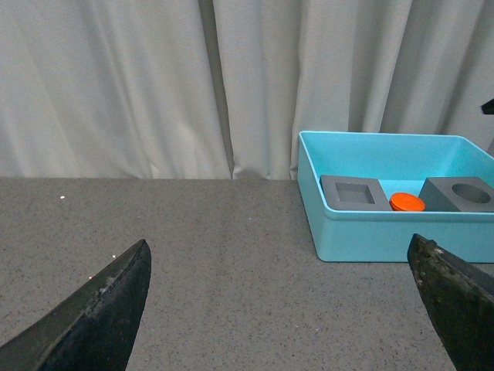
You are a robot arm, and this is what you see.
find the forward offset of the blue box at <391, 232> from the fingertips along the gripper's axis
243 millimetres

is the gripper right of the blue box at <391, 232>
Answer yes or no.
No

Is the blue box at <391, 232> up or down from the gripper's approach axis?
Down

